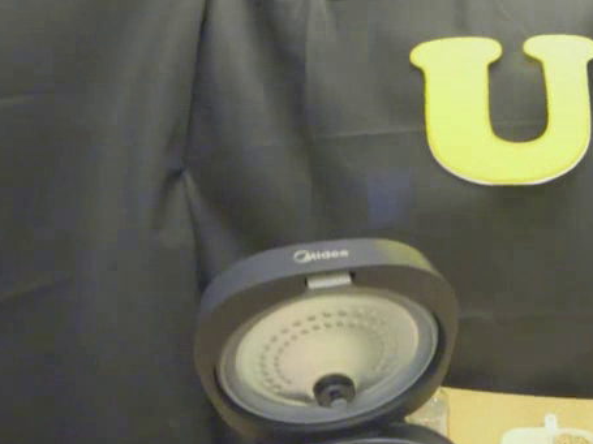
Does the camera see pixel (567, 235) at a greater distance than pixel (163, 314)?
=> No.
Does the camera see pixel (419, 272) at a greater distance than pixel (310, 147)?
=> No.
Does the camera see pixel (210, 367) at a greater distance than pixel (561, 166)?
=> No.
